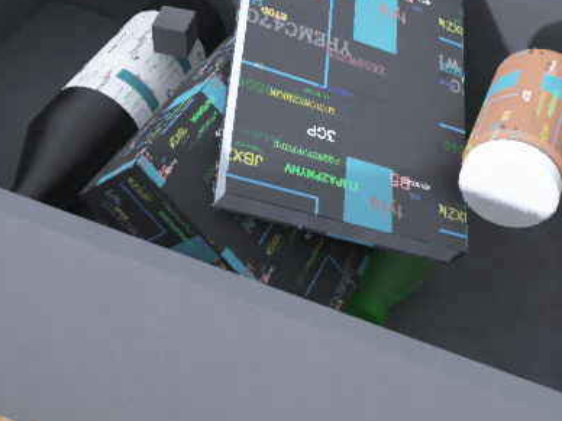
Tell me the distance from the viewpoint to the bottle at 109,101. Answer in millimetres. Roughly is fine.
696mm.
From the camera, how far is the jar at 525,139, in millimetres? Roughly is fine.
529mm.
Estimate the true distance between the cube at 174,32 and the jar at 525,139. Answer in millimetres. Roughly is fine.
313mm.
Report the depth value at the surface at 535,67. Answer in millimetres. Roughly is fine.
575mm.
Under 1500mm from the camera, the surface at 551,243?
Yes.
